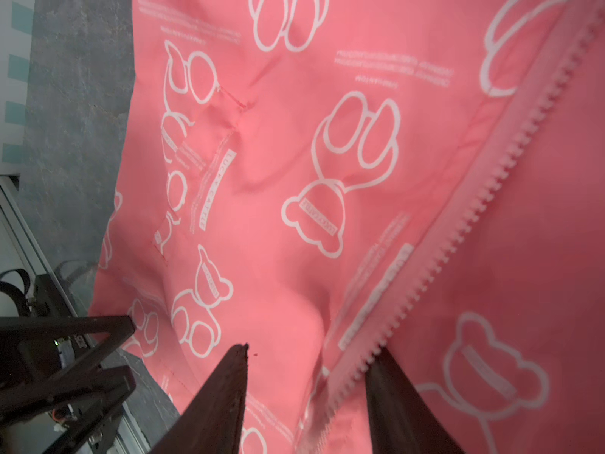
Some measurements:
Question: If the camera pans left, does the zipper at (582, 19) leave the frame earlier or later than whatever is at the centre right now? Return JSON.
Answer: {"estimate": "earlier"}

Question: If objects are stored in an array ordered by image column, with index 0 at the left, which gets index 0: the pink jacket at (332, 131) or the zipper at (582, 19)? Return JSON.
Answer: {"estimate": "the pink jacket"}

